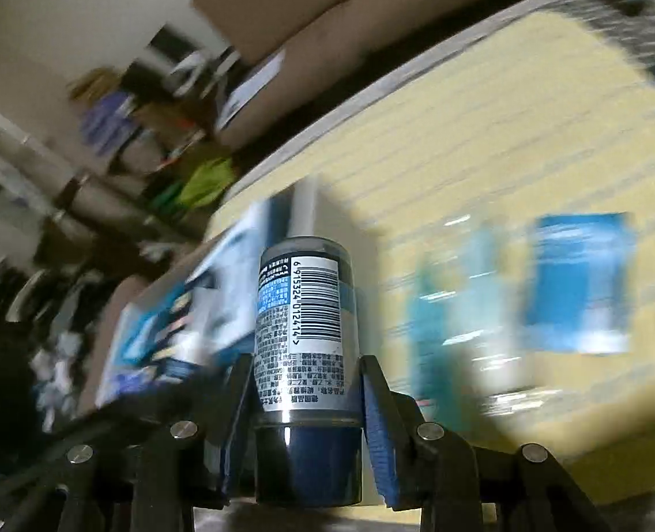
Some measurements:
### Please compute the straight-line distance between the point at <582, 164> and the point at <282, 108>. [cm] Reply in plain English.
roughly 98.4 centimetres

### Order the blue packet at <582, 285> and the point at <246, 34> by distance to the camera: which is closest? Reply in plain English.
Going with the blue packet at <582, 285>.

### Give the depth of the point at <145, 463> relative to the camera. [cm] Reply in plain English.
Roughly 6.2 centimetres.

### Is a yellow mat visible? (Y/N)
Y

